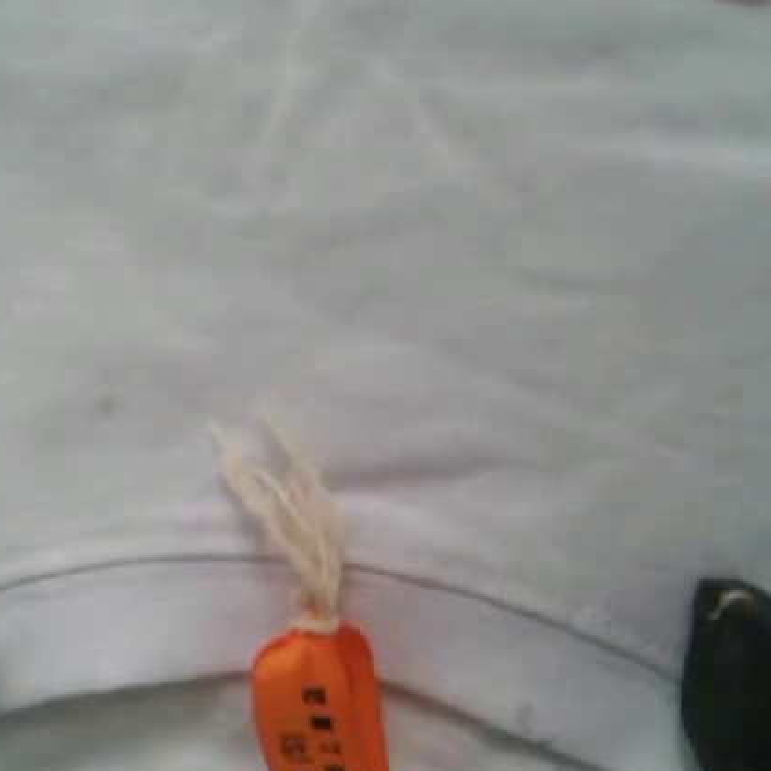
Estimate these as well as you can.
Question: To slide the ribbed collar at [111, 618] until it touches the orange neck tag at [327, 753], which way, right or left, must the ribbed collar at [111, 618] be pushed as seen in the image?
Answer: Right

Question: Suppose an object were set at the exact midpoint of the ribbed collar at [111, 618] and the orange neck tag at [327, 753]. Would it show up right of the ribbed collar at [111, 618] in the image?
Answer: Yes

